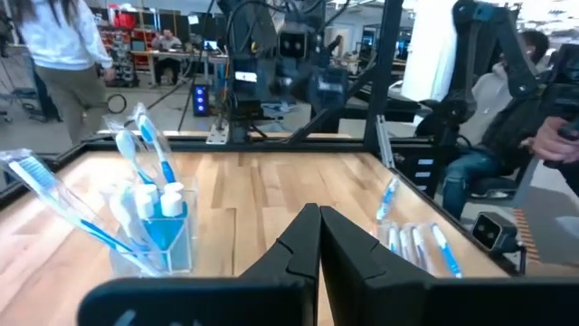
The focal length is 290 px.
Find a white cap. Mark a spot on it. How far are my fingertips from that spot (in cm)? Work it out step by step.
Where the fingertips would meet: pixel (319, 217), depth: about 11.0 cm
White cap: pixel (172, 199), depth: about 34.6 cm
Forward = object depth - fingertip depth = 34.6 - 11.0 = 23.6 cm
Right of the fingertips: about -15.2 cm
Down from the fingertips: about 2.1 cm
Straight-line distance = sqrt(forward^2 + right^2 + down^2) = sqrt(23.6^2 + (-15.2)^2 + 2.1^2) = 28.1 cm
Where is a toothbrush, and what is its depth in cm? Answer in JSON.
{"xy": [29, 168], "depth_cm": 23.6}
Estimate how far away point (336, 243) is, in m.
0.077
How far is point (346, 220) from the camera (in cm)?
9.1
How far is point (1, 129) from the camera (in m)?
2.461
